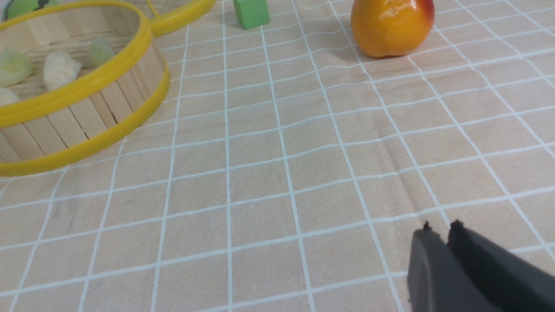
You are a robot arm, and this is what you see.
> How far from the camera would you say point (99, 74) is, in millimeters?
About 338 millimeters from the camera.
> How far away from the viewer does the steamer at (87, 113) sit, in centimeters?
35 centimeters or so.
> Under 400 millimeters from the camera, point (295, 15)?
nope
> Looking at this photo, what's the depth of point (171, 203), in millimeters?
Roughly 308 millimeters from the viewpoint.
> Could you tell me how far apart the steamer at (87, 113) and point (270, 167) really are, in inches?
Approximately 7 inches.
